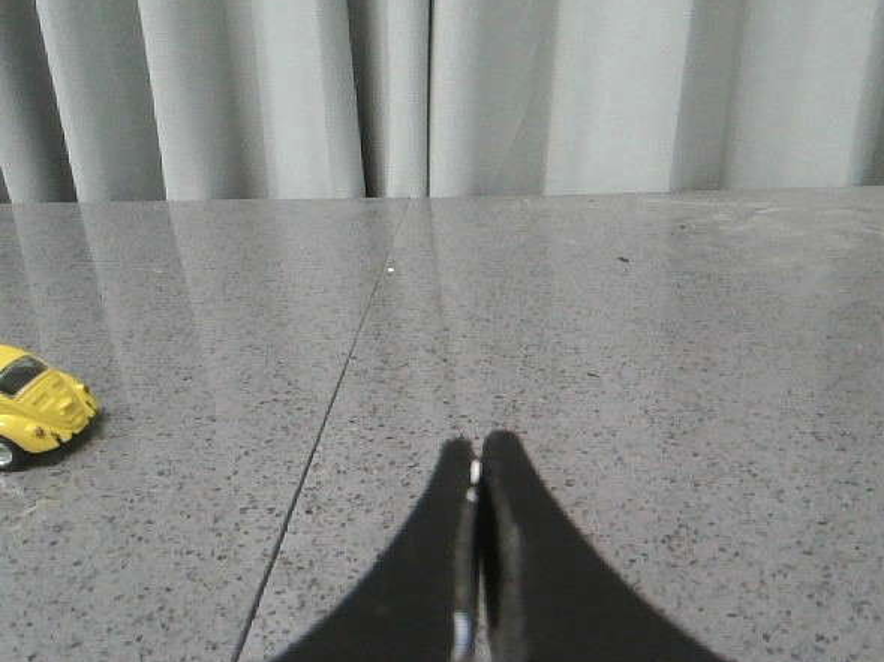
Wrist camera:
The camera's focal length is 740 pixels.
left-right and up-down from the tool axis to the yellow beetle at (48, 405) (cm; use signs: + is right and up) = -18, -8
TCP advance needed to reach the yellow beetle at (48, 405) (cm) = 17
